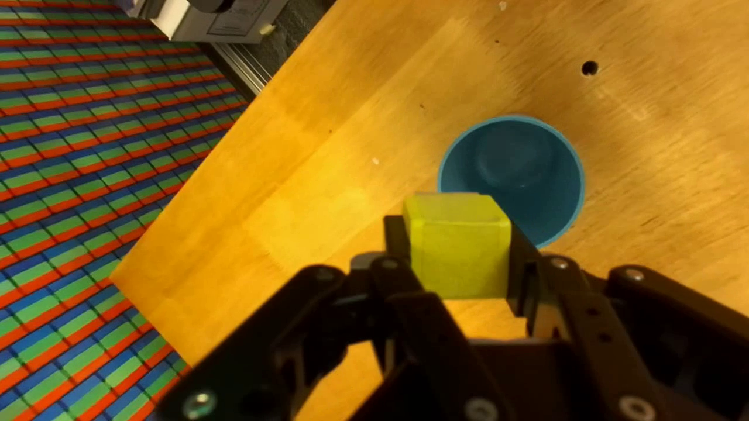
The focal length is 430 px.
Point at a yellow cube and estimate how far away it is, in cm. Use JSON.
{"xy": [460, 260], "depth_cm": 14.5}
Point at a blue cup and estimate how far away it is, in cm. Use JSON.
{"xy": [543, 199], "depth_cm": 28.8}
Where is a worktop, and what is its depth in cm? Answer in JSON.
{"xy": [305, 205], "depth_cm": 38.6}
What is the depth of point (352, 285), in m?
0.123
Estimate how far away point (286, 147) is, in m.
0.372
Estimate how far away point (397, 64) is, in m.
0.318
